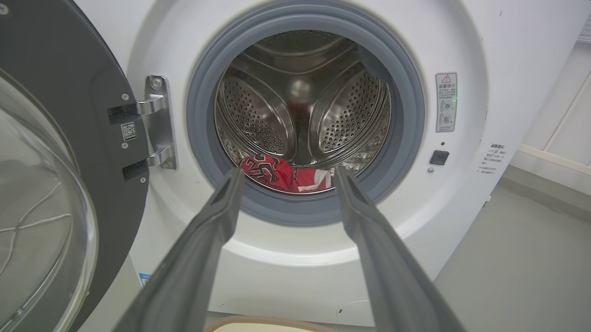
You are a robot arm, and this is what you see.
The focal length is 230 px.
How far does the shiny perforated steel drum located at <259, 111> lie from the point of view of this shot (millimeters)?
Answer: 716 mm
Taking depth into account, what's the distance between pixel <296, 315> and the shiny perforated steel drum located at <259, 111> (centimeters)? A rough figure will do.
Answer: 56 cm
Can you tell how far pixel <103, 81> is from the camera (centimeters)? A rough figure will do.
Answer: 23 cm
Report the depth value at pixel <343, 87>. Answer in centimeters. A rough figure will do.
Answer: 67 cm
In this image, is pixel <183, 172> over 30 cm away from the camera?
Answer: yep
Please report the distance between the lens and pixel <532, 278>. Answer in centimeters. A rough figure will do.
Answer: 73 cm
